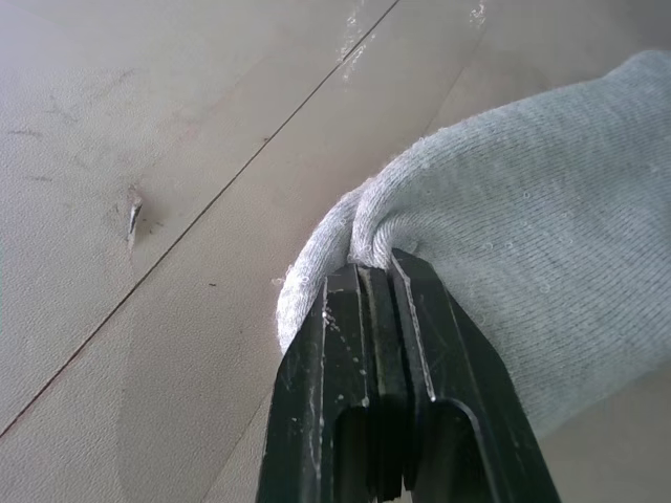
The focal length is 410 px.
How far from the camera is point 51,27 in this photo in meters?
0.131

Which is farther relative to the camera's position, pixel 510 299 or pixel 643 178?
pixel 643 178

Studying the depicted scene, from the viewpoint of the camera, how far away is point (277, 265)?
11.2 cm

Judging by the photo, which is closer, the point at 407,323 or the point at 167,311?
the point at 407,323

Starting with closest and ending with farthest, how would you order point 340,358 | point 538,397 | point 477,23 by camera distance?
point 340,358, point 538,397, point 477,23

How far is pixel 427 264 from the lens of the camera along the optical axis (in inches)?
3.31

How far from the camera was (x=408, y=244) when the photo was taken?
0.100m

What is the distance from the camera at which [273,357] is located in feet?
0.330

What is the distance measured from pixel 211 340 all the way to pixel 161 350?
1.2cm

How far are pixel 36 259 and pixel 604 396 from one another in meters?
0.141

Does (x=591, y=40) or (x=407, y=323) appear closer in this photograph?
(x=407, y=323)

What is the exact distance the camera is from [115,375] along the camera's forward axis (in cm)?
9.4

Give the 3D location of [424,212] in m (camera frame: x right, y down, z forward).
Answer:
(0.022, -0.009, 0.103)

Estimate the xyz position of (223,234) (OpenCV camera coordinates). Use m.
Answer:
(-0.031, -0.004, 0.114)

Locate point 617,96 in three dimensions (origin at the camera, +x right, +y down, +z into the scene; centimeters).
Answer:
(8.9, -4.8, 12.9)

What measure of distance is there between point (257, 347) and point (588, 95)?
0.125 metres

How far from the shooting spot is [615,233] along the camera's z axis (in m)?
0.111

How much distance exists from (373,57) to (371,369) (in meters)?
0.129

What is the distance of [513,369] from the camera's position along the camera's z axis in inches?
3.51

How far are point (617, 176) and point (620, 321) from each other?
45mm

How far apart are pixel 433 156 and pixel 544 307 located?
45 millimetres

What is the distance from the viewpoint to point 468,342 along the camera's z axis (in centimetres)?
6.3

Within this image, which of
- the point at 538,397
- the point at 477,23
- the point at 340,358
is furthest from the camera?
the point at 477,23
